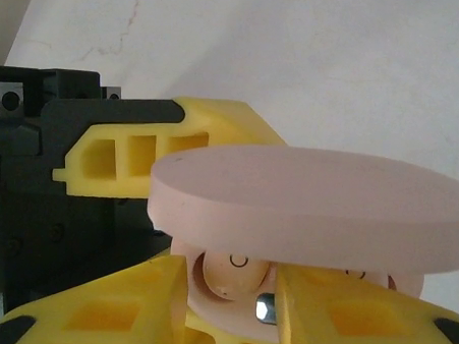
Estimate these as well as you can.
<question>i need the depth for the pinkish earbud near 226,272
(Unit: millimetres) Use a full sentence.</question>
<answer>Seen from the camera, the pinkish earbud near 226,272 lies at a depth of 94 millimetres.</answer>
